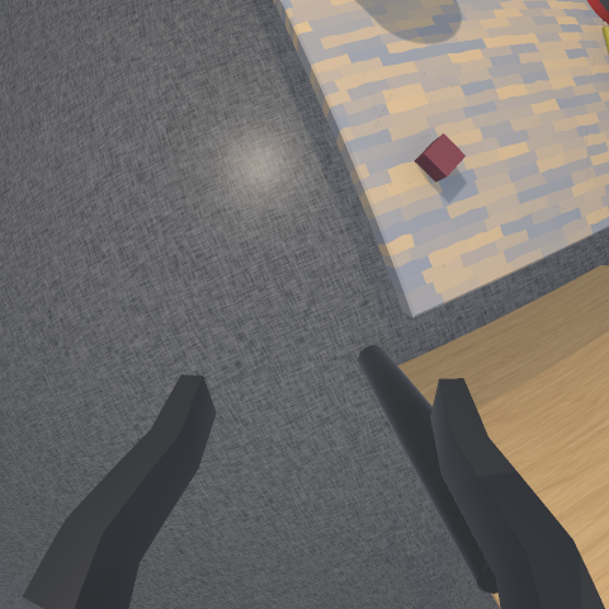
In the left-right direction, the cube at pixel <440, 157> is displaced from the claw by 7.0cm to the right.
The lateral move that lines the hand up with the surface at <426, 112> is 6.6cm to the right.
Looking down the gripper's axis, the fingertips are behind the cube at pixel <440, 157> by 15.8cm.
In this image, the surface at <404, 279> sits on the gripper's right.
